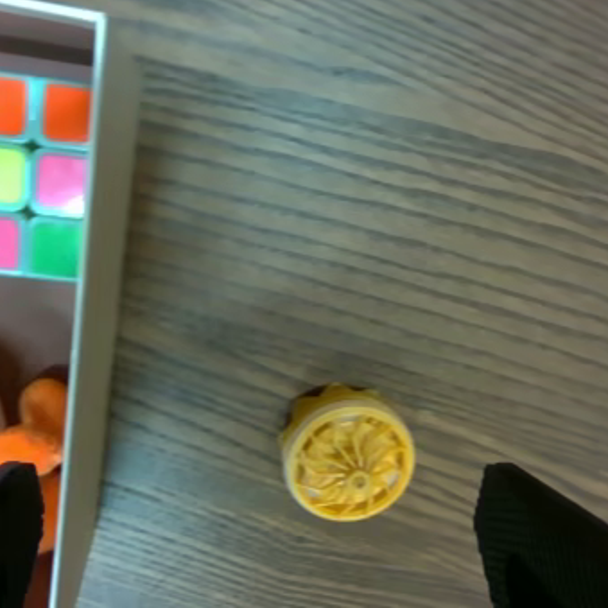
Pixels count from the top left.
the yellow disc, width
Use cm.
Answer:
5.0
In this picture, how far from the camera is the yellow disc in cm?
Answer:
22.3
